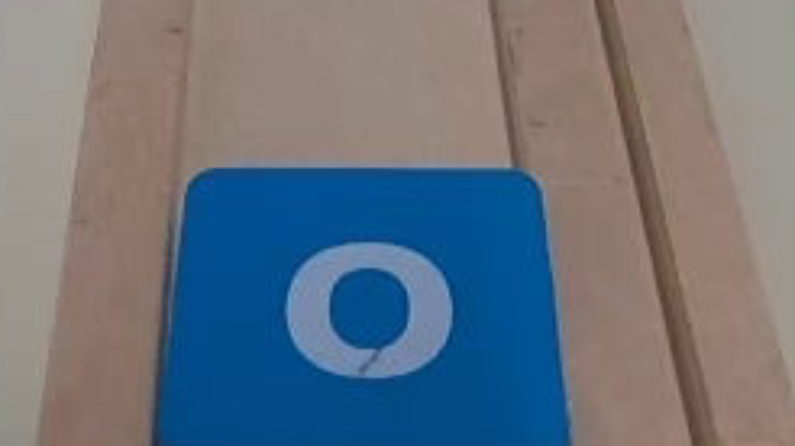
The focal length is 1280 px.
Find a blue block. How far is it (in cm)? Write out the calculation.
Position in the image: (363, 344)
Edges: (169, 345), (557, 345)
Span in pixels = 557 - 169 = 388 px
Physical span: about 3.0 cm
Depth = focal length * physical span / span in pixels = 1280 * 3.0 / 388 = 9.9 cm
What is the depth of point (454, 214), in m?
0.104
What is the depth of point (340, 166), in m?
0.119
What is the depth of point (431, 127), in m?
0.121
